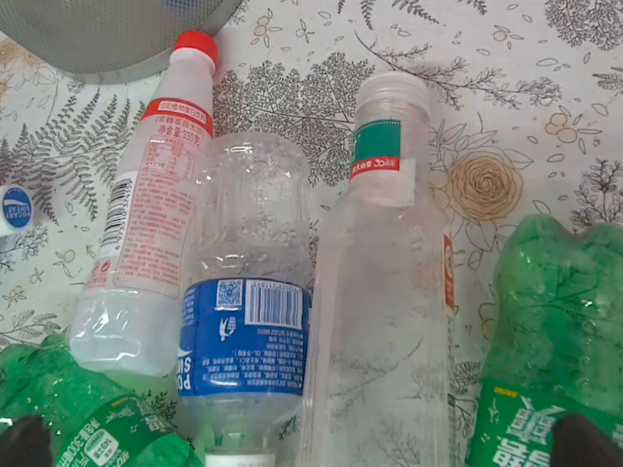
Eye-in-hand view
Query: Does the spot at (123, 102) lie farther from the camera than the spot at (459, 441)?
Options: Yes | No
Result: Yes
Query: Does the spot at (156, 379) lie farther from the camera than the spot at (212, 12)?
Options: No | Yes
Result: No
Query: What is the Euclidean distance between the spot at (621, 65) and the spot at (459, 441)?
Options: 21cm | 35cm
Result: 21cm
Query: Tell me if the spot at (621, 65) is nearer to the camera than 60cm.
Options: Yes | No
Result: Yes
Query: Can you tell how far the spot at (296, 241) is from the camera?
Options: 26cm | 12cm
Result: 26cm
